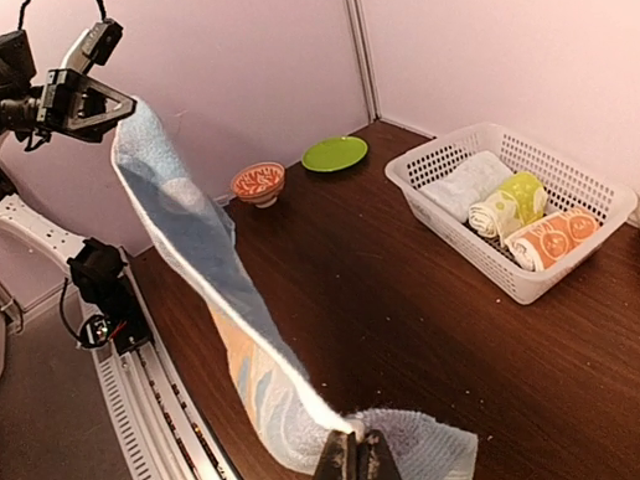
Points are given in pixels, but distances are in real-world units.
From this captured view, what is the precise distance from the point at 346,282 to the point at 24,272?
27.10 inches

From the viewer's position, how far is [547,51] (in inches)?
23.38

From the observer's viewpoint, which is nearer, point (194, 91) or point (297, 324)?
point (297, 324)

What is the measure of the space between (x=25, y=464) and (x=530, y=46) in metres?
1.097

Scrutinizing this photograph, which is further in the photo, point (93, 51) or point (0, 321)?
point (0, 321)

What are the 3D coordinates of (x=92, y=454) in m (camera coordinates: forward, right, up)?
(0.496, -0.333, -0.311)

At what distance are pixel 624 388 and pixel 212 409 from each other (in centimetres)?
53.1

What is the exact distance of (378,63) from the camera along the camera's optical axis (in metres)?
0.989

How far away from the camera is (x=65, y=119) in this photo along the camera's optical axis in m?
0.392

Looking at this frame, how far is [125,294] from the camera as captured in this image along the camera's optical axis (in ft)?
2.270

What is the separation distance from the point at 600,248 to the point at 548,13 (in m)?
0.399

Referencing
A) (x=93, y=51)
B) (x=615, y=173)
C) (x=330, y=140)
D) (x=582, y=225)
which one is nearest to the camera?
(x=93, y=51)

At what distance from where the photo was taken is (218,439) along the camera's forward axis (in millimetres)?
494

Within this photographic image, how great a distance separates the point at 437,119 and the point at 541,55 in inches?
13.25

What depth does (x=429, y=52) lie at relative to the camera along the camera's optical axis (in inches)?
32.58

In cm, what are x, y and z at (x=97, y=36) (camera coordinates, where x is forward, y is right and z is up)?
(39.8, -26.0, 22.8)

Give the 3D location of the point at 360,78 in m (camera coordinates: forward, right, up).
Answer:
(1.053, 0.103, 0.425)

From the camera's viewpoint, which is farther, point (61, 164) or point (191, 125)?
point (191, 125)

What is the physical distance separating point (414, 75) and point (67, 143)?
770 millimetres

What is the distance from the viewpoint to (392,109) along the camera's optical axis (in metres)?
1.044

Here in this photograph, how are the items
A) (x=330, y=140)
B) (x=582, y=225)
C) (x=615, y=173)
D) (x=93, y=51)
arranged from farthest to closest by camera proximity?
(x=330, y=140), (x=615, y=173), (x=582, y=225), (x=93, y=51)

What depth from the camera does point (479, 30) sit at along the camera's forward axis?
69.1 cm

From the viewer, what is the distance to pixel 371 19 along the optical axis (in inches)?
36.16
